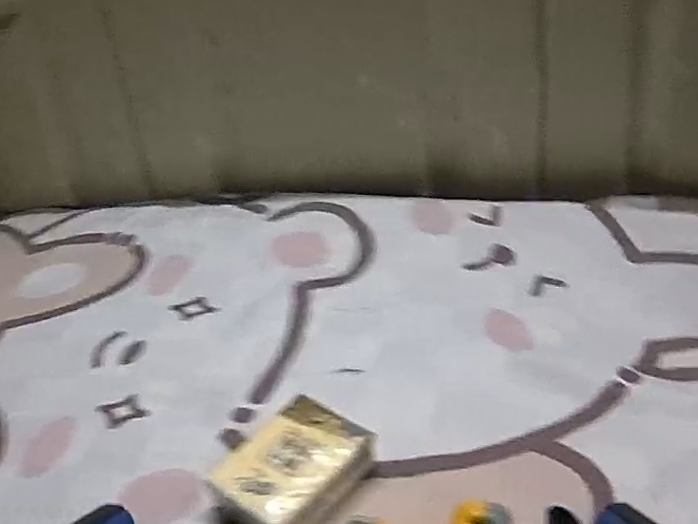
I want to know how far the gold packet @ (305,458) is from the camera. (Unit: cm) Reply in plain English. The distance from the camera to the gold packet @ (305,458) is 34.8 cm.
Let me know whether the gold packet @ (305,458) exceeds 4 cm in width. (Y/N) Y
